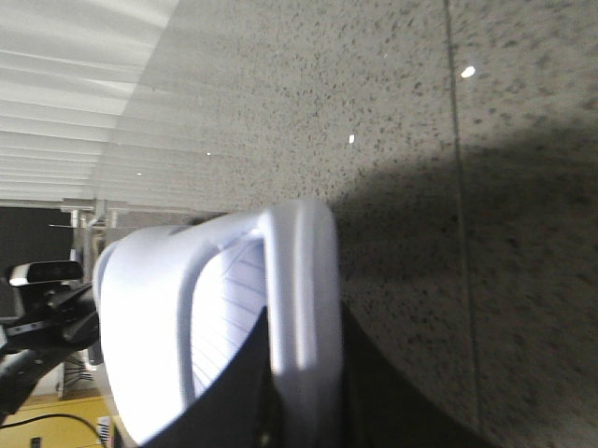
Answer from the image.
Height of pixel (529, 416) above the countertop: 0.0 cm
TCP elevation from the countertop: 7.9 cm
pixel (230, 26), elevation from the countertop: 0.0 cm
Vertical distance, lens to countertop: 14.1 cm
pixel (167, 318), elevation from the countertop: 10.5 cm
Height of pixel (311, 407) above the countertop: 9.8 cm
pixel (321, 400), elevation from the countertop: 9.6 cm
